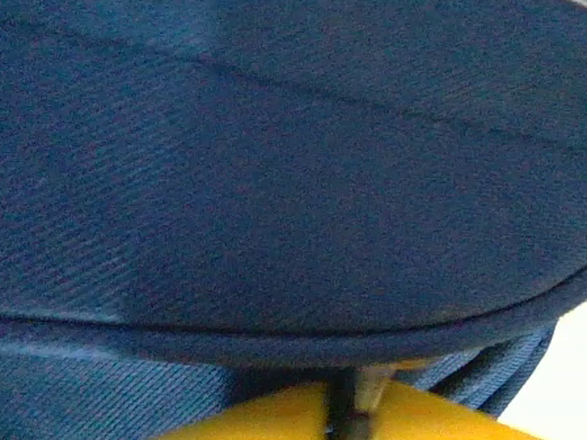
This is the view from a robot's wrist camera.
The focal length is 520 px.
Say the depth of the point at (497, 93).
Answer:
Seen from the camera, the point at (497, 93) lies at a depth of 7.5 cm.
What's the straight distance from the point at (168, 152) over to the point at (497, 93)?
Answer:
The distance from the point at (168, 152) to the point at (497, 93) is 4.8 cm.
Distance of the point at (473, 436) from the lens?
Answer:
In camera coordinates, the point at (473, 436) has a depth of 6.9 cm.
What distance is the point at (516, 252) from the camera at?
Answer:
The distance between the camera and the point at (516, 252) comes out to 7.4 cm.
Estimate the real-world distance between the point at (231, 111) and the point at (473, 436).
Answer:
The distance separating the point at (231, 111) and the point at (473, 436) is roughly 5.6 cm.
Range to the point at (231, 111)?
Answer:
The point at (231, 111) lies at roughly 7.2 cm from the camera.
Based on this photo, what's the distance between the point at (168, 166) and the point at (516, 252)?
Answer:
The real-world distance between the point at (168, 166) and the point at (516, 252) is approximately 5.1 cm.
I want to know how far the point at (168, 166) is from the camera.
Answer:
The z-distance from the camera to the point at (168, 166) is 7.0 cm.
